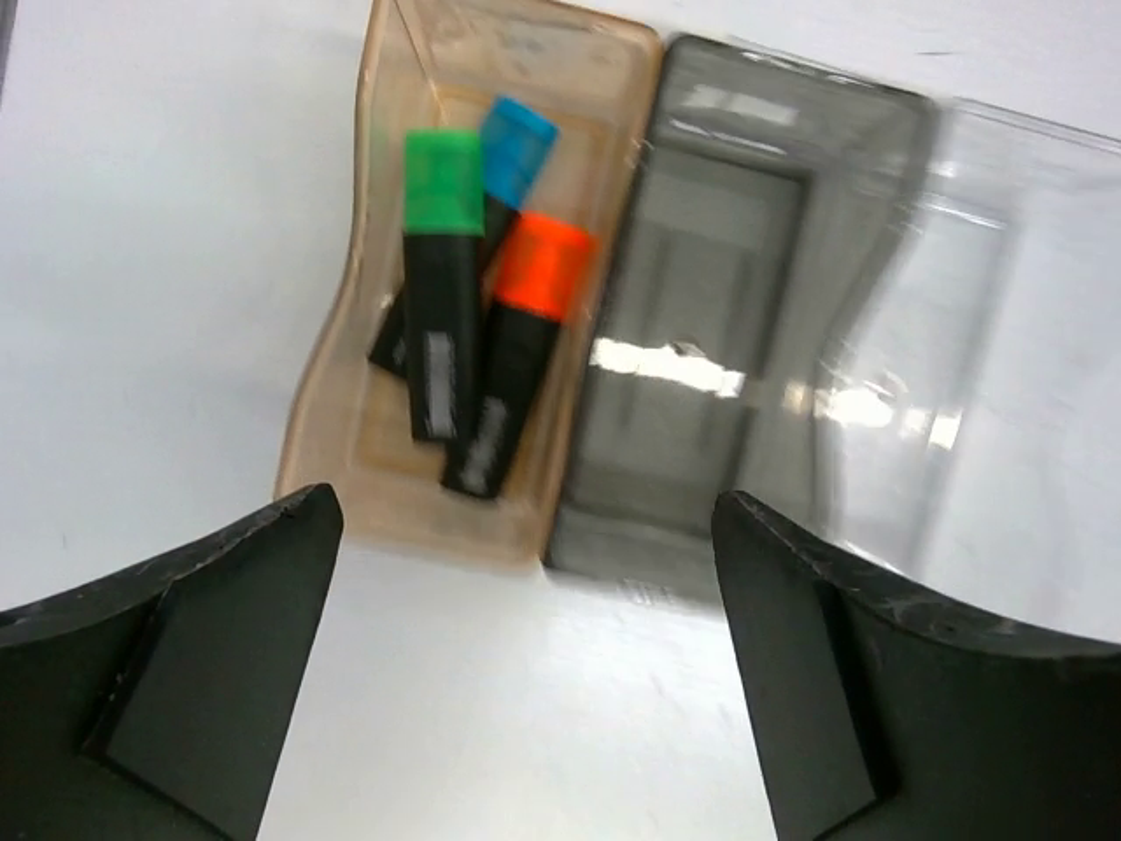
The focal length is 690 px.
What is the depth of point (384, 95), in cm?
20.1
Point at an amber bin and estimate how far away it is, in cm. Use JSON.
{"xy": [438, 56], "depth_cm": 23.1}
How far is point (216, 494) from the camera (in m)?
0.263
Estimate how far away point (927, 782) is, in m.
0.067
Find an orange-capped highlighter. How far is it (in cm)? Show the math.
Pixel: (547, 258)
Edges: (456, 491), (560, 221)
Apparent span = √((560 − 456)² + (491 − 221)²) = 289 px
Actual span ≈ 9.8 cm
Distance = focal length × actual span ÷ apparent span = 690 × 9.8 ÷ 289 = 23.4 cm
